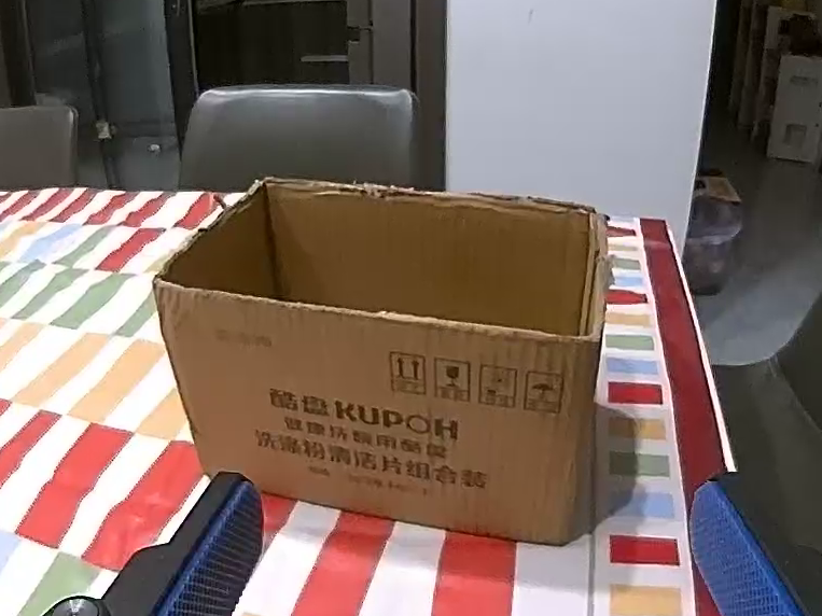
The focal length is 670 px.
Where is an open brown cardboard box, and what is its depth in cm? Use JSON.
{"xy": [391, 371], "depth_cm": 31.3}
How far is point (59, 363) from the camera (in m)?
0.496
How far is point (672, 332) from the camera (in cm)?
56.2
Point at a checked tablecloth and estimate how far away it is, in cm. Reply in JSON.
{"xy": [36, 415], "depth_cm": 43.6}
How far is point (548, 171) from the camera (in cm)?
155.0
